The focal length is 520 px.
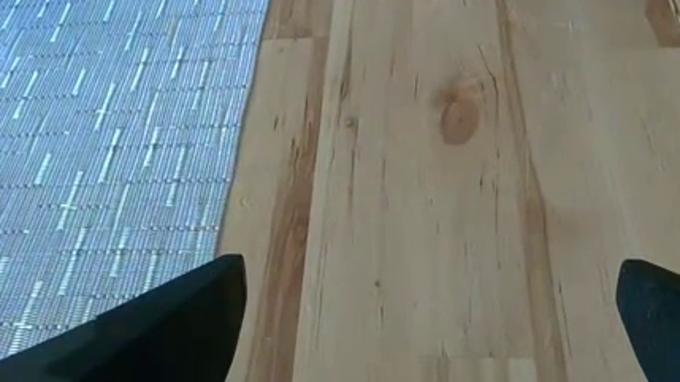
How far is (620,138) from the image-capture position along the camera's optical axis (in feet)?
0.722

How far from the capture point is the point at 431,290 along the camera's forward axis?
0.202m

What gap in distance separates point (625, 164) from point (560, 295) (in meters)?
0.070

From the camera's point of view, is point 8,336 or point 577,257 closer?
point 577,257

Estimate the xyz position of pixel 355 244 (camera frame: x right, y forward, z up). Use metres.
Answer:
(0.007, 0.219, -0.023)

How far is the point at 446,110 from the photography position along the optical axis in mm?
245

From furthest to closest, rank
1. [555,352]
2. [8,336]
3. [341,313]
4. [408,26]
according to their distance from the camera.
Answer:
[408,26] → [8,336] → [341,313] → [555,352]

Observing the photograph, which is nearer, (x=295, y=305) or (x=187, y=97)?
(x=295, y=305)

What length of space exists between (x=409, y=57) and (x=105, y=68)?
0.171 meters

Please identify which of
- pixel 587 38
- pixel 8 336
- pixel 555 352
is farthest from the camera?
pixel 587 38

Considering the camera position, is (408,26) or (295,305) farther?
(408,26)

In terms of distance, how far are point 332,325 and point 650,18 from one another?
0.735 ft

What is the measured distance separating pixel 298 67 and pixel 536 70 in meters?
0.123

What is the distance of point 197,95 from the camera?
0.918 ft

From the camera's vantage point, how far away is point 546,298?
19.2cm

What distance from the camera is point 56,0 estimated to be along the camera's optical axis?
13.62 inches

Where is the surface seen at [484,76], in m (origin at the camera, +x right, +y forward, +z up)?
(0.072, 0.251, 0.057)

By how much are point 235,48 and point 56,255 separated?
0.138 meters

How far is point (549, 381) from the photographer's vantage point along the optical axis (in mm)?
177

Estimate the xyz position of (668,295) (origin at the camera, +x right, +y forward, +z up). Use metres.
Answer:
(0.058, 0.085, -0.019)

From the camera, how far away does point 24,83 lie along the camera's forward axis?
0.309m

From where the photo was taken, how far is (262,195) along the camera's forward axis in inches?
9.47

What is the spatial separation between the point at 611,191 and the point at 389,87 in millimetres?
116
